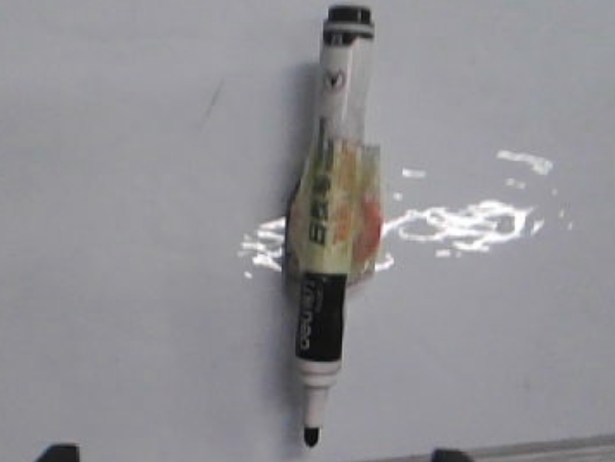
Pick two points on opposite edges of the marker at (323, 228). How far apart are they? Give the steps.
True size ≈ 12.8 cm
Endpoints: (304, 432), (346, 5)
Size in pixels = sqrt((346 - 304)^2 + (432 - 5)^2) = 429 px
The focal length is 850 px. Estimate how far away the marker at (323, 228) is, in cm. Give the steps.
Distance from the camera = focal length * true size / size in pixels = 850 * 12.8 / 429 = 25.4 cm
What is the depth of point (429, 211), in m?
0.280
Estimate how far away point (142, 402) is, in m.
0.280
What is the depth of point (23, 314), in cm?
27.4
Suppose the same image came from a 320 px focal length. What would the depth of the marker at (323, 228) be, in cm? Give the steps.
Distance from the camera = focal length * true size / size in pixels = 320 * 12.8 / 429 = 9.5 cm
